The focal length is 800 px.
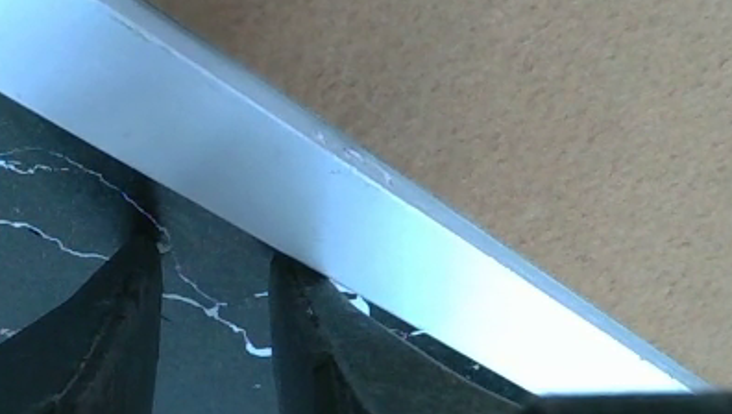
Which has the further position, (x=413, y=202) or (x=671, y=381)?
(x=671, y=381)

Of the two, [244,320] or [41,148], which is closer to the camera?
[41,148]

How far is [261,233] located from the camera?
119 mm

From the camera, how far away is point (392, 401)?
3.05 inches

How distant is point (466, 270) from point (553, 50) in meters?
0.037

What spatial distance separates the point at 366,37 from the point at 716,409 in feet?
0.260

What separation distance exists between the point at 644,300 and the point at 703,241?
0.58 inches

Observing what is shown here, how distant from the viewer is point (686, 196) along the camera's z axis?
13.9cm

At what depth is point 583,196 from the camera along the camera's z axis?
0.134m

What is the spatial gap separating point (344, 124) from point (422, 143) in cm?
1.2

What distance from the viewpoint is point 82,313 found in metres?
0.100

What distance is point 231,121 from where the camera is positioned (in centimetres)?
10.5

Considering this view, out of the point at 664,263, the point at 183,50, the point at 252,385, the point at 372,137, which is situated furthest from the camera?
the point at 252,385

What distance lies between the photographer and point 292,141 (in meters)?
0.109

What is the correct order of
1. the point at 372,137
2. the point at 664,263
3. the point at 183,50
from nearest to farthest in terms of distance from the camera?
the point at 183,50 → the point at 372,137 → the point at 664,263

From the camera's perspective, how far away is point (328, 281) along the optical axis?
4.78 inches

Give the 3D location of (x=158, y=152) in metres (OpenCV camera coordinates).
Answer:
(-0.028, -0.007, 0.105)

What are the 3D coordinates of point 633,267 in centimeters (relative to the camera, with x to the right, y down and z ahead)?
(4.4, 1.0, 14.7)

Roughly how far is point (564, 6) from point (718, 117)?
3.4 centimetres

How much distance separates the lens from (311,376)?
0.283 feet

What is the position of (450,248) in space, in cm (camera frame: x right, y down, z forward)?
(1.2, 0.6, 12.8)

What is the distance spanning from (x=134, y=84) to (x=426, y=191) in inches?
1.95

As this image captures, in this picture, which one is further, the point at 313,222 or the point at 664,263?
the point at 664,263
